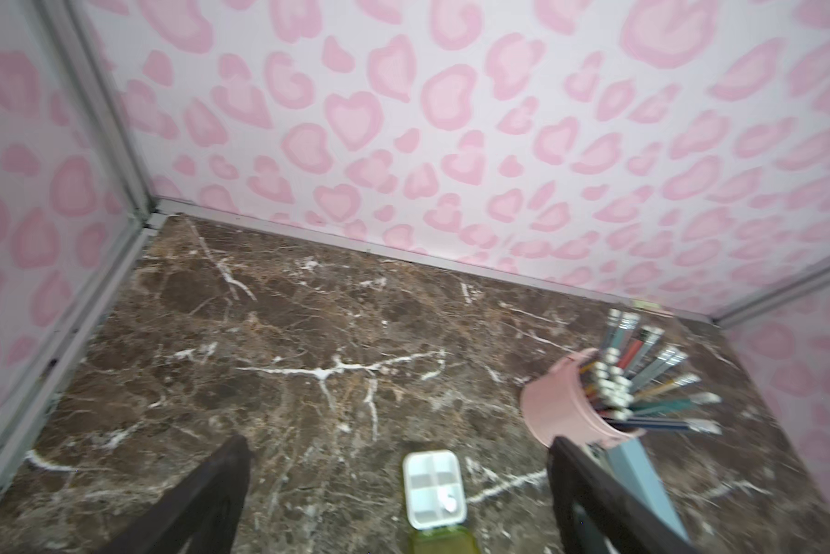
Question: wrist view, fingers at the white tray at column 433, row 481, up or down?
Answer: Down.

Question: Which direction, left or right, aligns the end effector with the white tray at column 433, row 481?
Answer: Right.

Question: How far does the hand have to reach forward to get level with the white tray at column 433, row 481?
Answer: About 6.0 inches.

